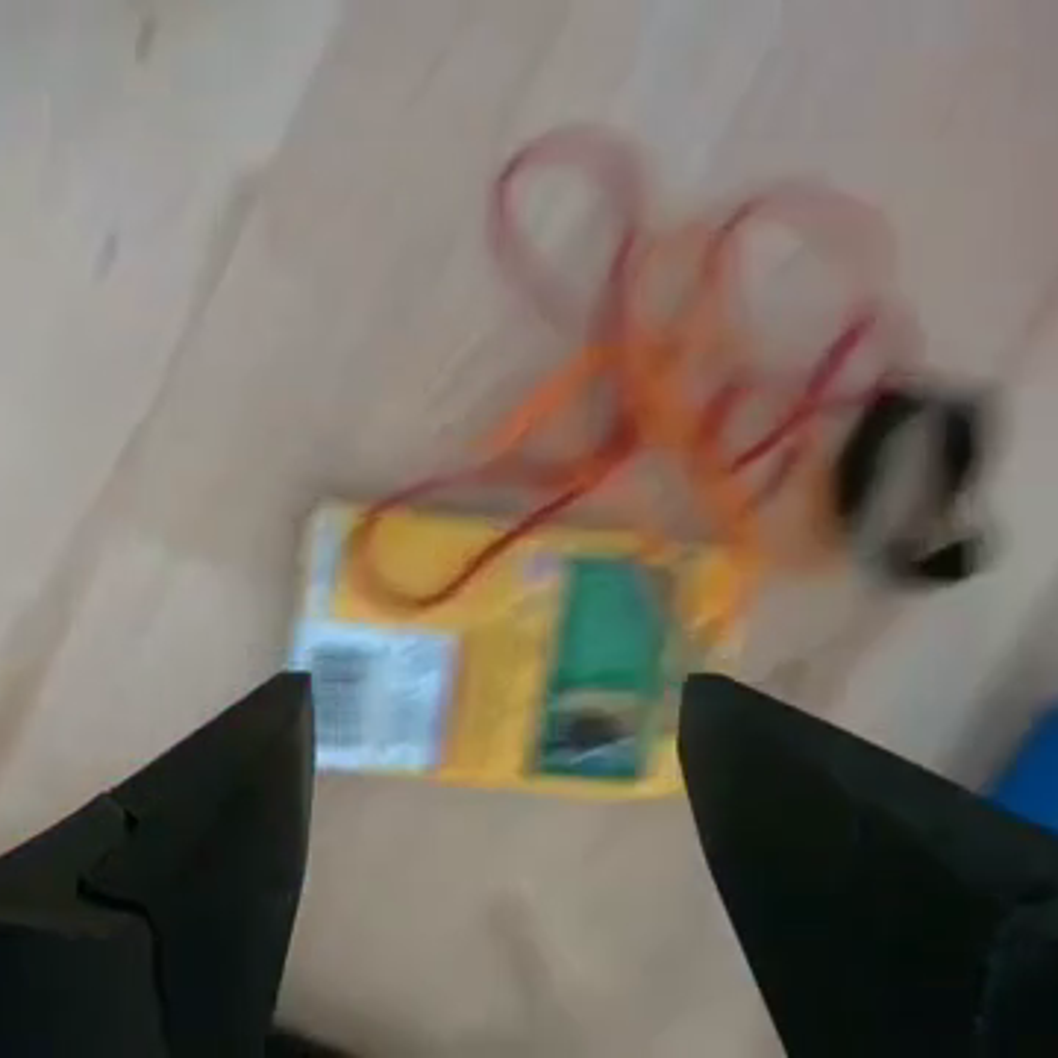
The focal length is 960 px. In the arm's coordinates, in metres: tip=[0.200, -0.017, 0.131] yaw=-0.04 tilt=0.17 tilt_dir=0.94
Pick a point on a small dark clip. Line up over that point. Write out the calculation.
Small dark clip: at (912, 468)
Where the gripper would land: (408, 509)
Offset right in the picture ≈ 0.132 m
Offset up in the picture ≈ 0.008 m
Picture right, in the arm's axes = (cos(yaw), sin(yaw)) = (cos(-0.04), sin(-0.04)) = (0.999, -0.040)
Picture up, in the arm's axes = (-sin(yaw), cos(yaw)) = (0.040, 0.999)
Move = offset right × picture right + offset up × picture up = 0.132 × (0.999, -0.040) + 0.008 × (0.040, 0.999) = (0.132, 0.003) m
Target = tip + move = (0.200, -0.017) + (0.132, 0.003) = (0.332, -0.014) m
Length of the move = √(0.132² + 0.003²) = 0.132 m
Lined up before moving (within 0.02 m)? 0.132 ≥ 0.02, so no
